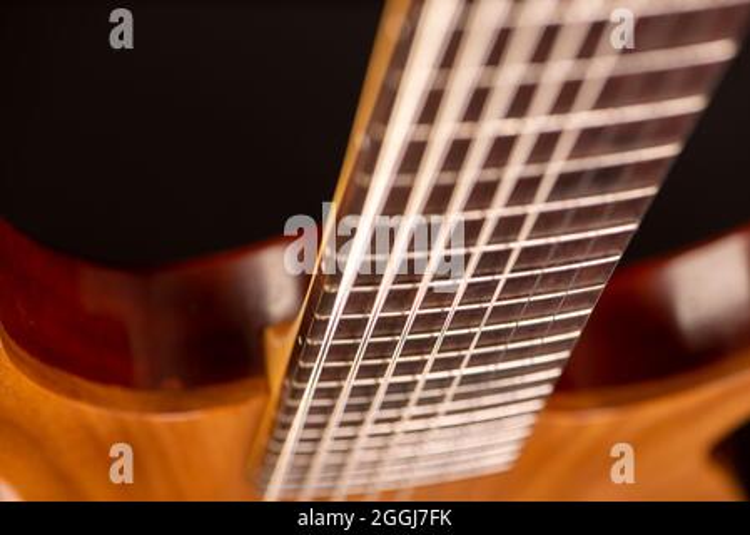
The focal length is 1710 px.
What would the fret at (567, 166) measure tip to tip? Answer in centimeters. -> Approximately 4.9 cm.
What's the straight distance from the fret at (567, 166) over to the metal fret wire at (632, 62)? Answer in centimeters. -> approx 2.5 cm
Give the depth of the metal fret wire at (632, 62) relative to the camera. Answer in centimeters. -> About 24.1 cm.
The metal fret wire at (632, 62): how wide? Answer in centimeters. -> Somewhere near 0.3 cm.
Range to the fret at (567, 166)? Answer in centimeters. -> 26.1 cm from the camera.
